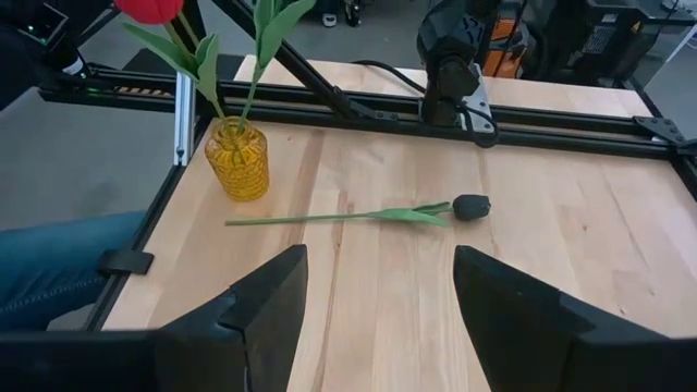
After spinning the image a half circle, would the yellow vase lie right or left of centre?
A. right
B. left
A
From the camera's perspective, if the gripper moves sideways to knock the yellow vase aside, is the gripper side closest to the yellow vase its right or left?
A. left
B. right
A
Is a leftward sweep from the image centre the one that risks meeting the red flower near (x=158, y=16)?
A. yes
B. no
A
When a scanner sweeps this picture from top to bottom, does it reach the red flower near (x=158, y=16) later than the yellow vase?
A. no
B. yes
A
